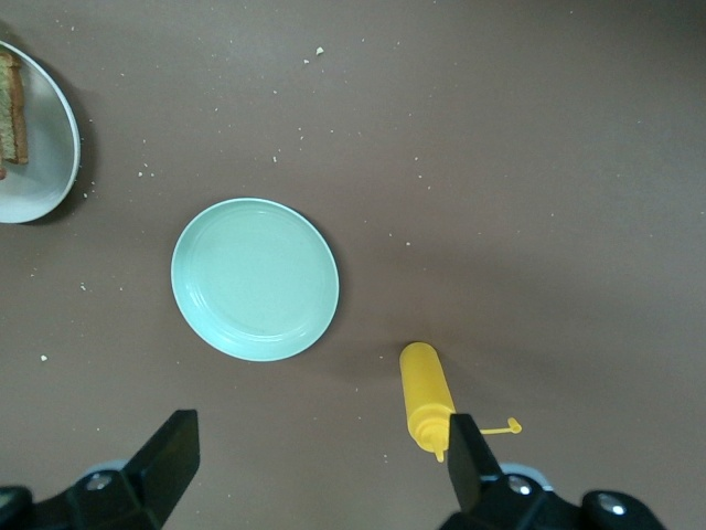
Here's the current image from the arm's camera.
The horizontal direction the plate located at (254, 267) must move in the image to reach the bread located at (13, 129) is left.
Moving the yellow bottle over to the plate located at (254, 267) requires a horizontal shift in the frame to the left.
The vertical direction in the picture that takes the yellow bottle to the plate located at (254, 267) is up.
